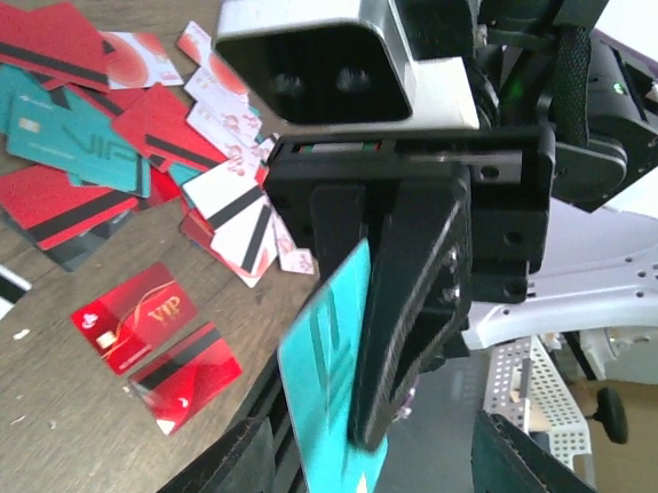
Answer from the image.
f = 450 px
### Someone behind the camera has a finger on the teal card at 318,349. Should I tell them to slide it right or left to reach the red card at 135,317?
Left

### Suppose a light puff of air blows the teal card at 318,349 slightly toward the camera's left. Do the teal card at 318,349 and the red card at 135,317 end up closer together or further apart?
Closer together

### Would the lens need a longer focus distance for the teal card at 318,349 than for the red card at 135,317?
No

